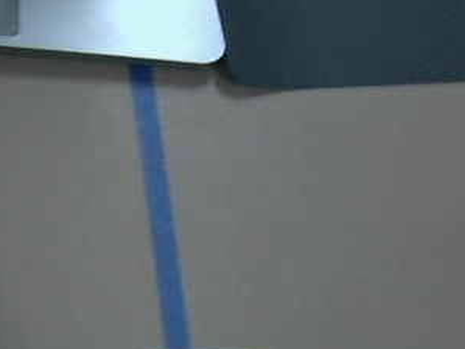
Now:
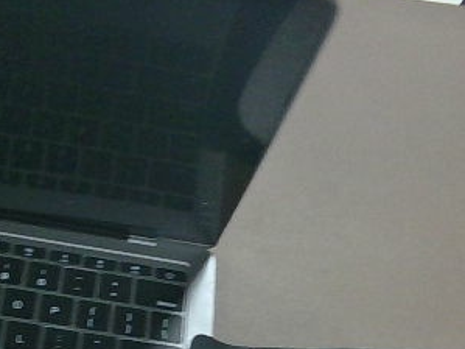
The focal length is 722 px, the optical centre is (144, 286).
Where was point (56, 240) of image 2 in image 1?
out of view
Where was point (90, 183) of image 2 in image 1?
out of view
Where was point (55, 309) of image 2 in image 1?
out of view
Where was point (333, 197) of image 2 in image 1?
out of view
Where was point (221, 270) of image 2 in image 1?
out of view
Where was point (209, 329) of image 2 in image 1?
out of view
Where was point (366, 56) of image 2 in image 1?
out of view
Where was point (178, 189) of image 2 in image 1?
out of view
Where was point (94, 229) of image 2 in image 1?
out of view
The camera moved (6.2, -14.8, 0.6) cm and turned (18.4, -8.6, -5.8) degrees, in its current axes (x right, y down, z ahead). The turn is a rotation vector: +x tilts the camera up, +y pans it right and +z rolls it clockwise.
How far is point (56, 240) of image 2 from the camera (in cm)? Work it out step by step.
In image 1: out of view, so can't triangulate
Depth by eye ≈ 39.0 cm
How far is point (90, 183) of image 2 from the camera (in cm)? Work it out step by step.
In image 1: out of view, so can't triangulate
Depth by eye ≈ 34.9 cm
